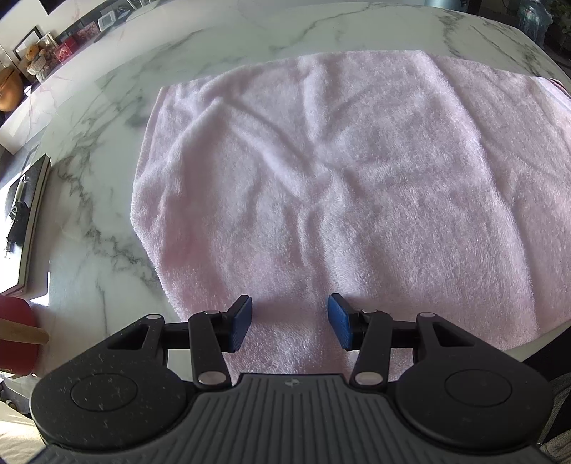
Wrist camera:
Roughly how far is the marble table at (100,221) from the surface at (230,245) in the actual scene? 5.9 inches
Am I right that the surface at (324,264) is closer to the camera than the marble table at (100,221), or not? yes
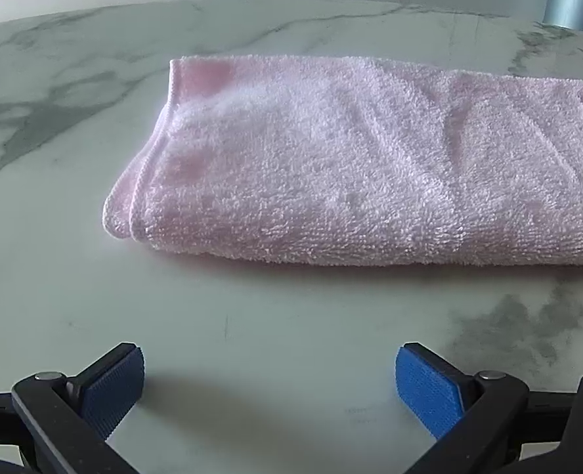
Roughly how far is the folded pink towel at (407,167) from the surface at (289,270) in the actual scene? 2.7 inches
Am I right that the surface at (78,329) is closer to the camera than the folded pink towel at (407,167), or not? yes
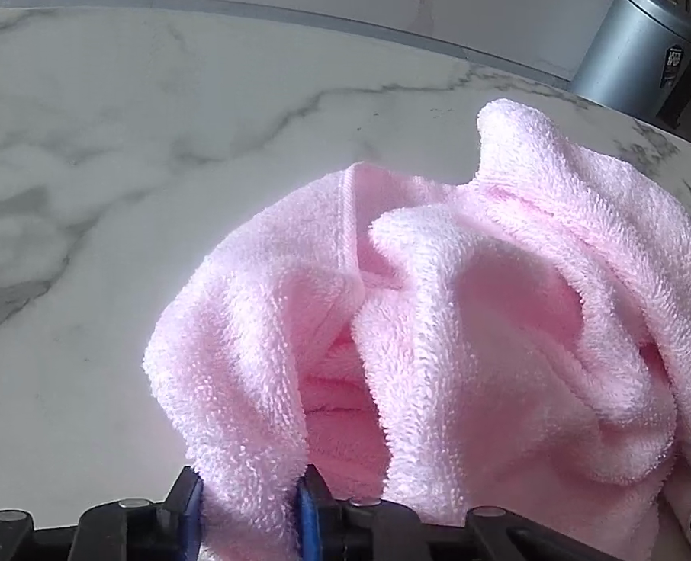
Roughly how far is the grey bin at (637,43) from the pink terry towel at (485,325) in the actual scene? 52.7 inches
Am I right that the surface at (312,174) is closer to the camera than the grey bin at (637,43), or not? yes
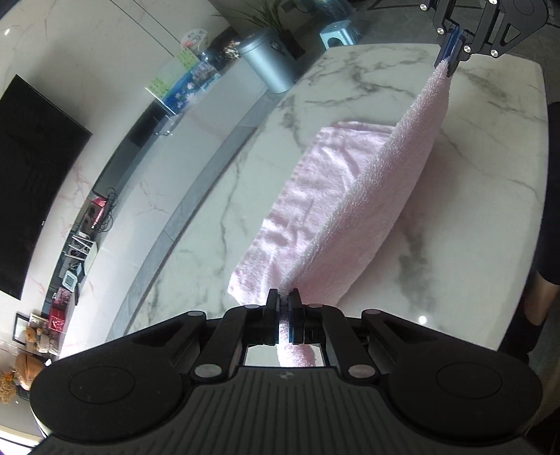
Roughly how far is the blue stool at (339,33) from the white marble table at (209,224) in the actual scene? 57.9 inches
Am I right that the grey metal bin at (269,59) is closer to the camera than the pink towel at (333,182), or not? no
